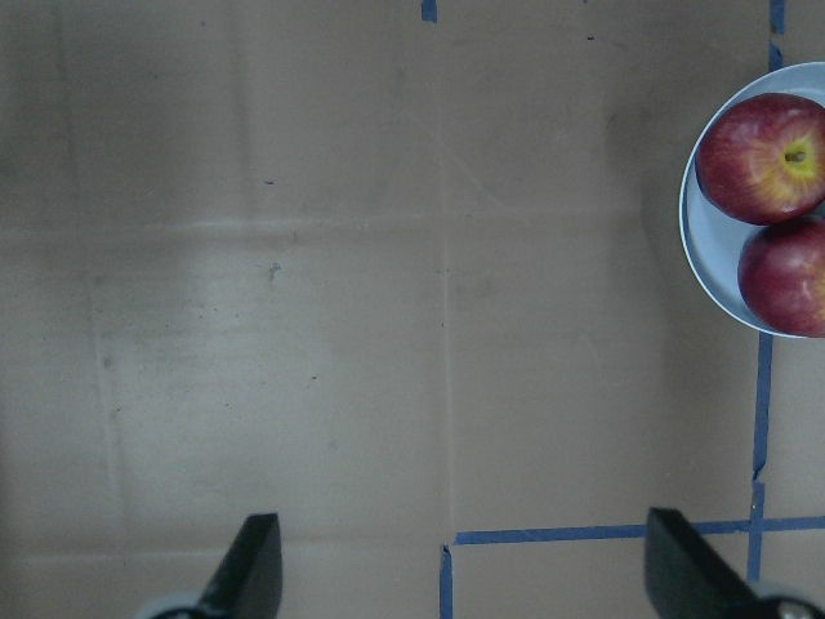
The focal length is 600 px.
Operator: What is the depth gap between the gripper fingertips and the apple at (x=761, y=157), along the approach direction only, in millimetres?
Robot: The apple at (x=761, y=157) lies ahead of the gripper tips, along the gripper axis, by 198 mm.
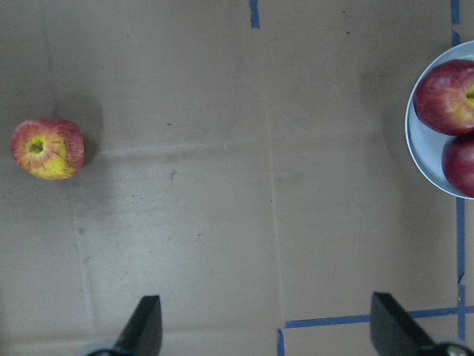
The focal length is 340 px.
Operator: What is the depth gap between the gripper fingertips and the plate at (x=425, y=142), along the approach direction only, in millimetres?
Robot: The plate at (x=425, y=142) lies ahead of the gripper tips, along the gripper axis, by 255 mm.
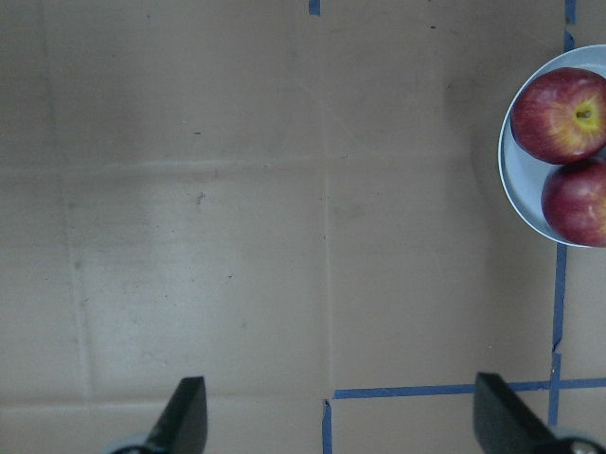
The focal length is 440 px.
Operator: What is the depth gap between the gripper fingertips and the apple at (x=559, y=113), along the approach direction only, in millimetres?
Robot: The apple at (x=559, y=113) lies ahead of the gripper tips, along the gripper axis, by 198 mm.
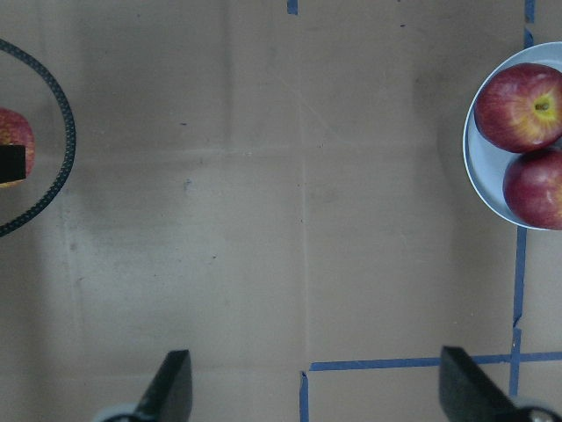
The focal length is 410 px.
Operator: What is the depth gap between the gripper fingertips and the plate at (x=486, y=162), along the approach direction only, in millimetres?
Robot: The plate at (x=486, y=162) lies ahead of the gripper tips, along the gripper axis, by 259 mm.
